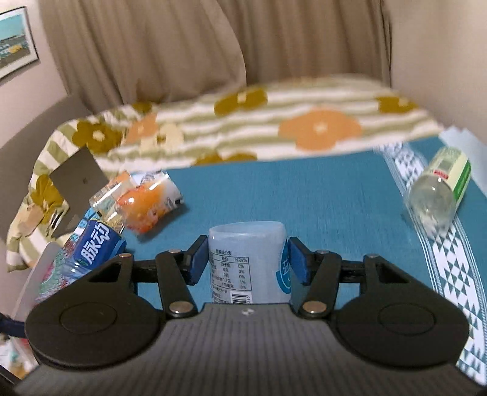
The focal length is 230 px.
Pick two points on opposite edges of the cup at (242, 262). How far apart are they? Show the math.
Actual size ≈ 4.3 cm
Edges: (210, 265), (288, 260)
Size in pixels = √((288 - 210)² + (265 - 260)²) = 78 px
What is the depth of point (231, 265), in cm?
11.4
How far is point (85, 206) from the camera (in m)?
0.619
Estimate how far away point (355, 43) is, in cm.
101.5
